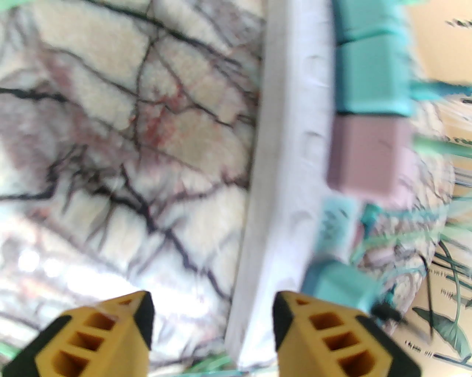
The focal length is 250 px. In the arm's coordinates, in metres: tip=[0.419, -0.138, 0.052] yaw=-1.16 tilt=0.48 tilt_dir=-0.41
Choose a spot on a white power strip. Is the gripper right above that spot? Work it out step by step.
White power strip: at (287, 146)
Spot straight below the gripper: (174, 252)
Error right in the image ≈ 0.045 m
Error up in the image ≈ 0.059 m
Image right, in the arm's axes = (cos(yaw), sin(yaw)) = (cos(-1.16), sin(-1.16)) = (0.399, -0.917)
Image up, in the arm's axes = (-sin(yaw), cos(yaw)) = (0.917, 0.399)
Move = error right * image right + error up * image up = 0.045 * (0.399, -0.917) + 0.059 * (0.917, 0.399) = (0.072, -0.018) m
Target = tip + move = (0.419, -0.138) + (0.072, -0.018) = (0.491, -0.156) m
Length of the move = sqrt(0.072^2 + (-0.018)^2) = 0.074 m
Lined up (within 0.02 m)? 0.074 >= 0.02, so no
